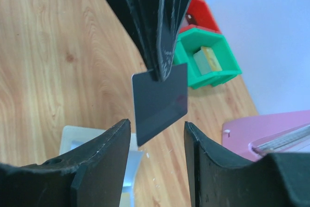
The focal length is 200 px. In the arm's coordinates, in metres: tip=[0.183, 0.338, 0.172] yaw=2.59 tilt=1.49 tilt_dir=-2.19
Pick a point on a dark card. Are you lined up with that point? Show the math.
Dark card: at (160, 102)
Spot straight below the gripper: (150, 128)
Offset right in the picture: about 0.003 m
Offset up in the picture: about 0.022 m
Picture right, in the arm's axes = (cos(yaw), sin(yaw)) = (cos(2.59), sin(2.59)) = (-0.852, 0.524)
Picture up, in the arm's axes = (-sin(yaw), cos(yaw)) = (-0.524, -0.852)
Move = offset right * picture right + offset up * picture up = 0.003 * (-0.852, 0.524) + 0.022 * (-0.524, -0.852) = (-0.014, -0.017) m
Goal = tip + move = (0.183, 0.338) + (-0.014, -0.017) = (0.169, 0.321) m
Distance to move = sqrt((-0.014)^2 + (-0.017)^2) = 0.022 m
Lined up (within 0.02 m)? 0.022 >= 0.02, so no
